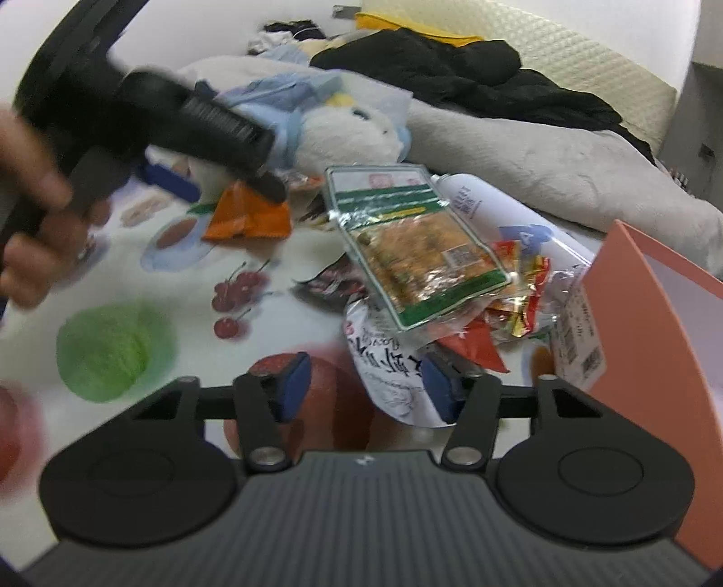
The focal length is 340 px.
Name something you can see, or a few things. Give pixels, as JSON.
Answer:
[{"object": "white printed packet", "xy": [388, 370]}, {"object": "green-bordered clear snack pouch", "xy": [415, 248]}]

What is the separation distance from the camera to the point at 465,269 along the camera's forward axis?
23.7 centimetres

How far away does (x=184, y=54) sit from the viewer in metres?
1.04

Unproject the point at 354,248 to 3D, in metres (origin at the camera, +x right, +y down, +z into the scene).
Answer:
(-0.009, -0.024, 0.246)

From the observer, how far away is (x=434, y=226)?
0.878ft

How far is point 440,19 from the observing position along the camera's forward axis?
132.2 centimetres

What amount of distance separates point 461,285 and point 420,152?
0.30m

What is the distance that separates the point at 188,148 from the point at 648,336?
264 mm

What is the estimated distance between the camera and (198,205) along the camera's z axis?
1.069 feet

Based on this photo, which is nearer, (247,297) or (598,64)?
(247,297)

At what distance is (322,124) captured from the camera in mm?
314

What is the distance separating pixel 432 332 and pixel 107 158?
217 millimetres

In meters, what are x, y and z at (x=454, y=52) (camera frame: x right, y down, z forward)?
(0.203, -0.525, 0.622)

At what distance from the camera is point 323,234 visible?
32.2 centimetres

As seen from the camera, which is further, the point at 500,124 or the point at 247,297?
the point at 500,124

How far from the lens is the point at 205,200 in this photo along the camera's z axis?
0.33 metres

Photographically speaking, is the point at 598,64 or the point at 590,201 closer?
the point at 590,201

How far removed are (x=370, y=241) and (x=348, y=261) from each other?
38 millimetres
